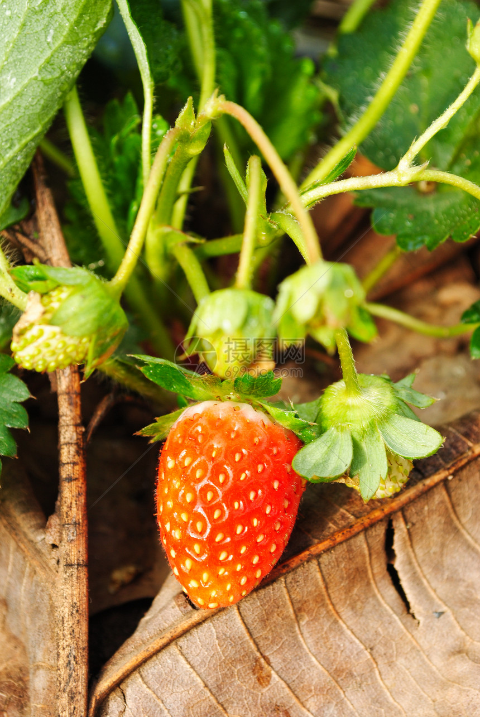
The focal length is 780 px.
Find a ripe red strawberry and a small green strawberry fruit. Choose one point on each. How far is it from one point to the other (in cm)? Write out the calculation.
Ripe red strawberry: at (225, 498), depth ≈ 13.8 cm
Small green strawberry fruit: at (366, 435), depth ≈ 13.9 cm
Difference in the image plane ≈ 2.7 cm
Depth difference = 13.9 - 13.8 = 0.1 cm
Straight-line distance = √(difference in the image plane² + depth difference²) = √(2.7² + 0.1²) = 2.7 cm
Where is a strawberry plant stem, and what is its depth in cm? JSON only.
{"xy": [278, 175], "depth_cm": 12.0}
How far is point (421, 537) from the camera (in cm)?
15.5
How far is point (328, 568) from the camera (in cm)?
14.8
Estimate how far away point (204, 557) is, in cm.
13.8
